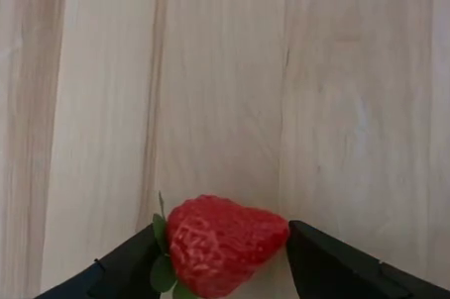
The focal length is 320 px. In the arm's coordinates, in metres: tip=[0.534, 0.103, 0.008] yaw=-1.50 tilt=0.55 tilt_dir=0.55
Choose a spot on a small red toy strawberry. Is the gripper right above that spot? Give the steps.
Small red toy strawberry: pixel (217, 246)
Spot straight below the gripper: (225, 234)
Gap right in the image ~ 0.002 m
Gap up in the image ~ -0.002 m
Image right, in the arm's axes = (cos(yaw), sin(yaw)) = (cos(-1.50), sin(-1.50)) = (0.071, -0.997)
Image up, in the arm's axes = (-sin(yaw), cos(yaw)) = (0.997, 0.071)
Move = gap right * image right + gap up * image up = 0.002 * (0.071, -0.997) + (-0.002) * (0.997, 0.071) = (-0.002, -0.002) m
New position = tip + move = (0.534, 0.103) + (-0.002, -0.002) = (0.532, 0.101) m
Distance to move = sqrt((-0.002)**2 + (-0.002)**2) = 0.003 m
Lined up (within 0.02 m)? 0.003 < 0.02, so yes
